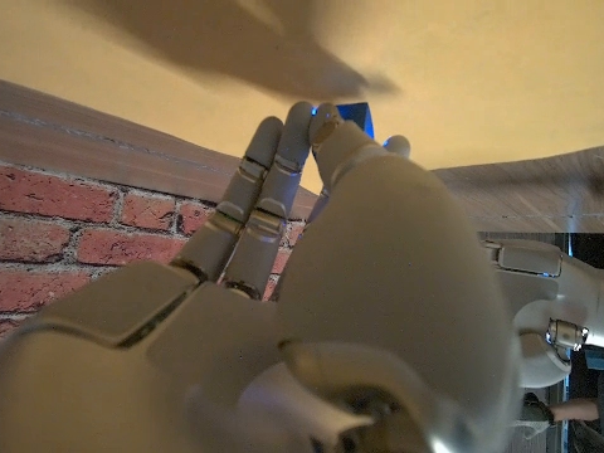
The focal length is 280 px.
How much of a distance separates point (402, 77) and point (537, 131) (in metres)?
0.11

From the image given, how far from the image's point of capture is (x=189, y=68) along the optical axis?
0.492 feet

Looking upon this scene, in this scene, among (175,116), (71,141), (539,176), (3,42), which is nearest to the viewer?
(3,42)

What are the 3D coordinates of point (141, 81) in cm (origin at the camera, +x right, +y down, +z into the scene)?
(-9.3, -7.8, 16.8)

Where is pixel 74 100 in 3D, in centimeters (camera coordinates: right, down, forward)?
(-15.7, -8.0, 20.0)

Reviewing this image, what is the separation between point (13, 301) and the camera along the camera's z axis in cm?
42.9

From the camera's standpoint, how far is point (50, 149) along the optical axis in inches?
13.19

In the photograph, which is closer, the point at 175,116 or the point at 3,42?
the point at 3,42

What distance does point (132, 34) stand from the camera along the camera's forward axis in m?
0.13

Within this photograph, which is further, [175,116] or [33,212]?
[33,212]

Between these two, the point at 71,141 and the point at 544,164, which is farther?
the point at 71,141

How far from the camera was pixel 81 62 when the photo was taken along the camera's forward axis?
0.509ft

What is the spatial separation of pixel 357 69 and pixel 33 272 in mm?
557

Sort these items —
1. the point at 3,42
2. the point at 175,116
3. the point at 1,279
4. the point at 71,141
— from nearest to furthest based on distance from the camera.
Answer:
1. the point at 3,42
2. the point at 175,116
3. the point at 71,141
4. the point at 1,279

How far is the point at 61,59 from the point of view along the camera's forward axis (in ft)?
0.51

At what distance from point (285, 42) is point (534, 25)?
0.10 m

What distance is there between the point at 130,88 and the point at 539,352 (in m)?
0.37

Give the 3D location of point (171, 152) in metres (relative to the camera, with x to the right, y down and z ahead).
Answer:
(-0.138, -0.072, 0.303)

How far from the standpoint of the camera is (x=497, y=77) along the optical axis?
0.13 m

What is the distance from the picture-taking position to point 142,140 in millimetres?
271

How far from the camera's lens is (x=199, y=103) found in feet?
0.61

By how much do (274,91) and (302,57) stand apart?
0.04 m

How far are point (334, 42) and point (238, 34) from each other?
1.62 inches
